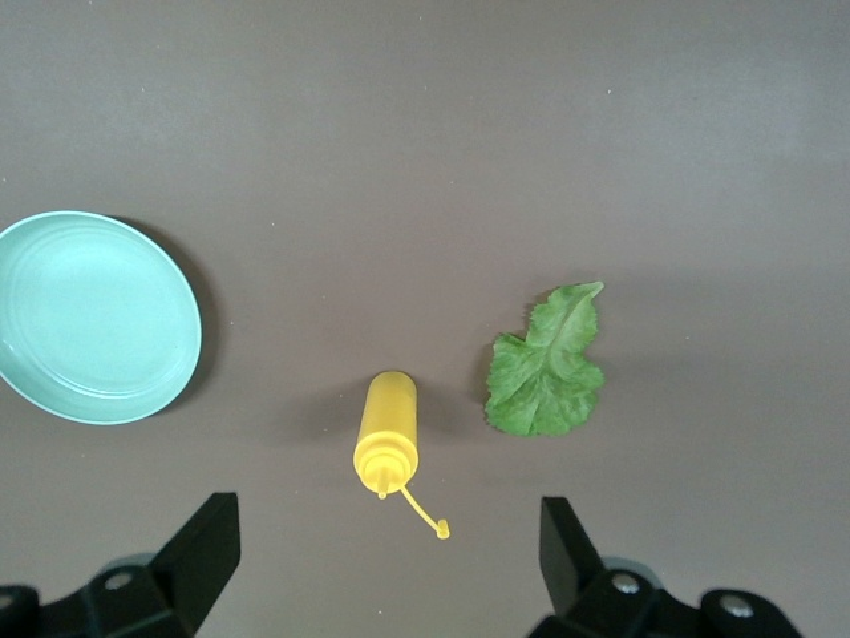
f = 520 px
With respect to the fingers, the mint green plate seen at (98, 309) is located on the left.
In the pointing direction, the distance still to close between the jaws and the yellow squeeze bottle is 198 mm.
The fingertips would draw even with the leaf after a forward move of 334 mm.
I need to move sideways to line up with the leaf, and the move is 124 mm right.
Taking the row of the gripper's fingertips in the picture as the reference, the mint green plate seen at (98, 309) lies above it.
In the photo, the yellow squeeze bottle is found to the left of the gripper.
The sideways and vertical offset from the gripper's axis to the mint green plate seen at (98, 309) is 292 mm left and 35 mm up.
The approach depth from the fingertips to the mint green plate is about 319 mm.
